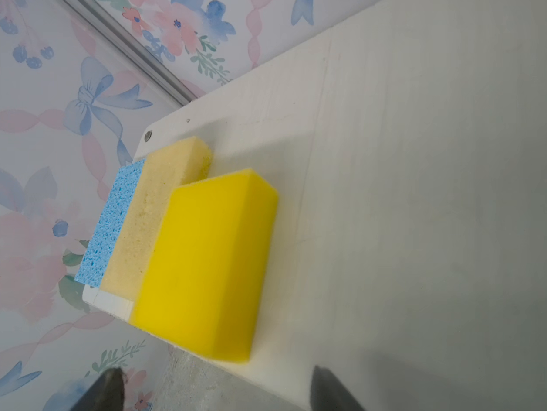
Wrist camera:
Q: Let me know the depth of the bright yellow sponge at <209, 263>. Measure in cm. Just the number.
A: 13.8
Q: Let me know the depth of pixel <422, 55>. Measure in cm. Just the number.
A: 15.2
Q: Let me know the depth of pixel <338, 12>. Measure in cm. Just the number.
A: 41.2
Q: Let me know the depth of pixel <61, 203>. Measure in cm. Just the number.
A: 48.7
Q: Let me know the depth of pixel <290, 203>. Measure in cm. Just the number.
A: 16.0
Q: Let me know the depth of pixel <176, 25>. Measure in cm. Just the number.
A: 50.1
